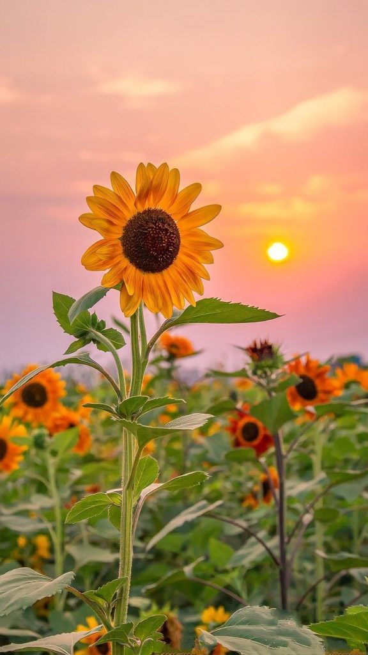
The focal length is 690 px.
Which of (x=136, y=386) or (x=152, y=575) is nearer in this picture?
(x=136, y=386)

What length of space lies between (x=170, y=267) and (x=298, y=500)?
1.33 metres

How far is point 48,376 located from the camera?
8.20 feet

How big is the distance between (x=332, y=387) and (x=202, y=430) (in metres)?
0.96

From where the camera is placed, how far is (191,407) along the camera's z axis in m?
3.17

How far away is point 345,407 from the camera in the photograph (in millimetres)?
1565

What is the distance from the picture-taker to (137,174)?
884 millimetres

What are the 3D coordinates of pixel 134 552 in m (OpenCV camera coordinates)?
(-0.16, 0.74, 2.25)

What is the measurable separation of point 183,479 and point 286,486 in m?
1.34

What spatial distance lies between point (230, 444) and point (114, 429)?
133cm

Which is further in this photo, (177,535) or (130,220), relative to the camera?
(177,535)

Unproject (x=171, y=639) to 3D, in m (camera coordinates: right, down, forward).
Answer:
(-0.02, 0.54, 1.20)

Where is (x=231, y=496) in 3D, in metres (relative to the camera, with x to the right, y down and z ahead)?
(0.20, 0.69, 2.83)

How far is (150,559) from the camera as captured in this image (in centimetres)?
245

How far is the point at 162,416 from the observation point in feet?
10.8

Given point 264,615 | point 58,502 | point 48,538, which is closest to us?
point 264,615

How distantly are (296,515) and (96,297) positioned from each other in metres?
1.65

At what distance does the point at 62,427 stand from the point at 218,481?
3.19ft

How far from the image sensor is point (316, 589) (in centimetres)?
208

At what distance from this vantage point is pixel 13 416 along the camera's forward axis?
250 centimetres

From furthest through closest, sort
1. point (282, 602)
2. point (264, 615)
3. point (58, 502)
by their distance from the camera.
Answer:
point (58, 502)
point (282, 602)
point (264, 615)

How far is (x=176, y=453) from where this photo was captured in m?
2.96

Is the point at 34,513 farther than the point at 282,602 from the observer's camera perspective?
Yes
